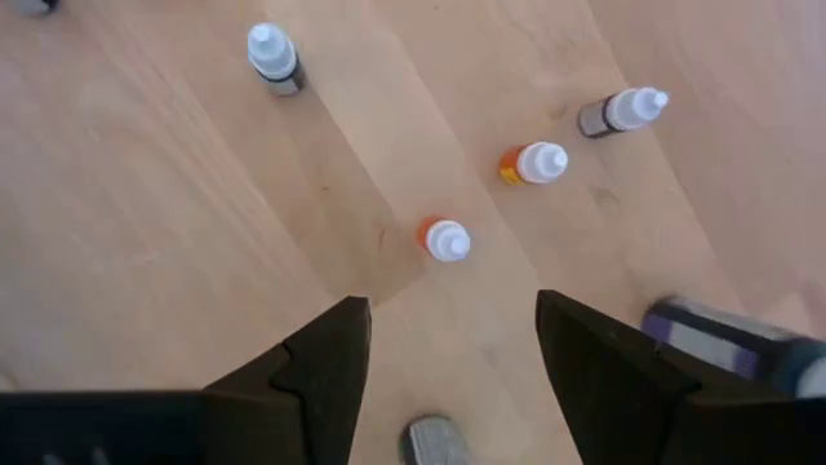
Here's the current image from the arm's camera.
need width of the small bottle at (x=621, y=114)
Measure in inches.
0.6 inches
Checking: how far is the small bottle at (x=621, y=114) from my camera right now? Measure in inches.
7.2 inches
